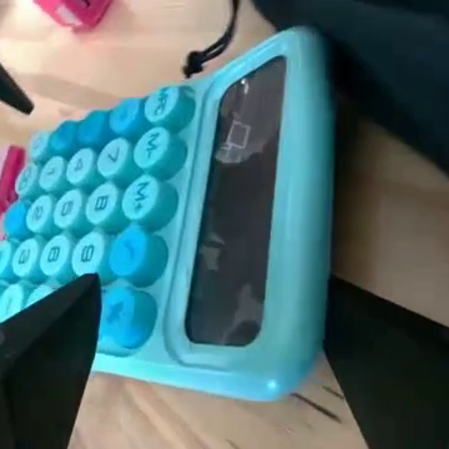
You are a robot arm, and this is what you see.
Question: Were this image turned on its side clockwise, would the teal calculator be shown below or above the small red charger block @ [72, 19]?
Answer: Below

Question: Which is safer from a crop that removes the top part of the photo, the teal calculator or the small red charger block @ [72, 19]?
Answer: The teal calculator

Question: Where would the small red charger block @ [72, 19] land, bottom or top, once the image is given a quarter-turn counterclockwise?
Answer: Bottom

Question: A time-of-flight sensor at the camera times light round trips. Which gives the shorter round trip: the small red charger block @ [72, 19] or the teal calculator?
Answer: The teal calculator

